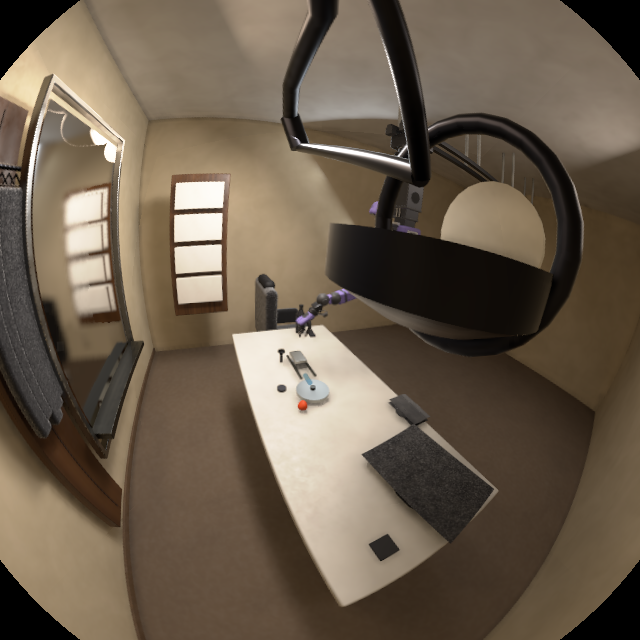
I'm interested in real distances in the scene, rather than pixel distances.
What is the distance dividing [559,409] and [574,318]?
1.49 meters

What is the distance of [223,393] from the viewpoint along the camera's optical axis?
2275 millimetres

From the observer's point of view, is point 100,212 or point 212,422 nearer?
point 100,212

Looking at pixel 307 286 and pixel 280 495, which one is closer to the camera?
pixel 280 495

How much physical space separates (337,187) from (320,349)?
7.834ft

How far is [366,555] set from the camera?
49.4 centimetres

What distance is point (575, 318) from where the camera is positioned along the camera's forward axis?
230.9cm

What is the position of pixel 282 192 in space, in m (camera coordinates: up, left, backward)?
(1.598, 0.470, -2.708)

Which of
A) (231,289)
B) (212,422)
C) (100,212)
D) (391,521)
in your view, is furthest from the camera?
(231,289)

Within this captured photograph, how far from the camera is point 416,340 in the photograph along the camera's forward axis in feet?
12.73

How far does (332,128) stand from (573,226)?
3.13 m

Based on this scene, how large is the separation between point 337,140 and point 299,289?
2210mm

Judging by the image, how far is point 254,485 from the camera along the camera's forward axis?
1.40 metres

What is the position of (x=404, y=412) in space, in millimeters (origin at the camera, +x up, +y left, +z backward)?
(-480, -439, -1138)

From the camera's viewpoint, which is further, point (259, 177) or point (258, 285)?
point (259, 177)

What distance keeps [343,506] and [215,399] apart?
6.163ft

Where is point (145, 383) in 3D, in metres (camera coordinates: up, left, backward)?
(-0.703, 1.931, -2.118)

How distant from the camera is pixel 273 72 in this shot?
1172 millimetres

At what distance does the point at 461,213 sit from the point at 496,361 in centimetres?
376.7

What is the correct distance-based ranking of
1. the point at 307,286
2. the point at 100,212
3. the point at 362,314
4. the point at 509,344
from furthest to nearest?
the point at 362,314 > the point at 307,286 > the point at 100,212 > the point at 509,344

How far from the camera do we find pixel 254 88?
1412 millimetres

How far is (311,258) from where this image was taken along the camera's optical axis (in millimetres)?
3241

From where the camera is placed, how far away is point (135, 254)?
2.09 m
